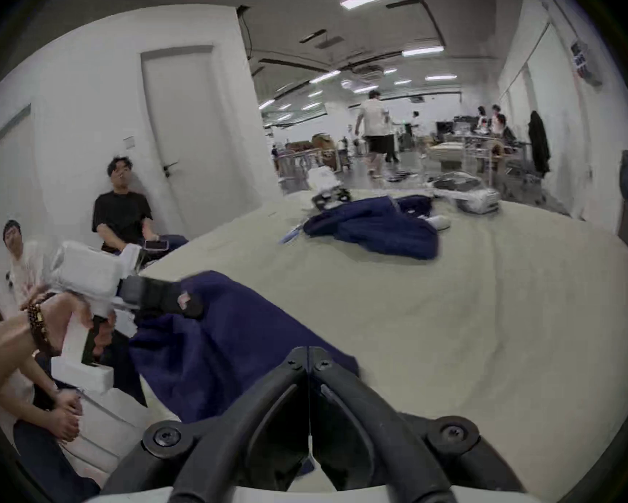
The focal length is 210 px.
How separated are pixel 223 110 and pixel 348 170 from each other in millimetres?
4417

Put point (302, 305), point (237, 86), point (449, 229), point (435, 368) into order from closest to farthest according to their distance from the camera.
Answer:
1. point (435, 368)
2. point (302, 305)
3. point (449, 229)
4. point (237, 86)

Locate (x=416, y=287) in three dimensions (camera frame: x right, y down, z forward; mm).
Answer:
(183, 63, 335)

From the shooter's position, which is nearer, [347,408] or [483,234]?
[347,408]

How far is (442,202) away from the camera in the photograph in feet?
2.232

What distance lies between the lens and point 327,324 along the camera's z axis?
313mm

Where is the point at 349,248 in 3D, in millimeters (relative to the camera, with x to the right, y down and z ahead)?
(88, -9, 507)

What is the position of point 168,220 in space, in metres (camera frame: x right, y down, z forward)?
(-1.274, -0.282, 1.517)

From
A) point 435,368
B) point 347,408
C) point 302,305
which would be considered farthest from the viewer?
point 302,305

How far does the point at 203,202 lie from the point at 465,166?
4.525 metres

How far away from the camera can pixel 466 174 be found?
23.43 inches

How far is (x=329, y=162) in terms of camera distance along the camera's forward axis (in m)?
5.390

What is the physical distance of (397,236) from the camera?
1.469 ft

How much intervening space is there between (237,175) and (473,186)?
2.024 m

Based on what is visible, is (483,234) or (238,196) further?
(238,196)

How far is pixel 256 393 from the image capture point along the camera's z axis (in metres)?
0.065

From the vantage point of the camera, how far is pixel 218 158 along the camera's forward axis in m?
1.769

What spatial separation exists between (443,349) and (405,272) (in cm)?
18.1

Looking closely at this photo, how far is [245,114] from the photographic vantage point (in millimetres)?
1834

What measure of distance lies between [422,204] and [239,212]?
6.236 feet

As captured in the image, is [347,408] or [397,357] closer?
[347,408]

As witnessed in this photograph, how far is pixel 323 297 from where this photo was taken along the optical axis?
14.63 inches

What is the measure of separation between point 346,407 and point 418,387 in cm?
19.7
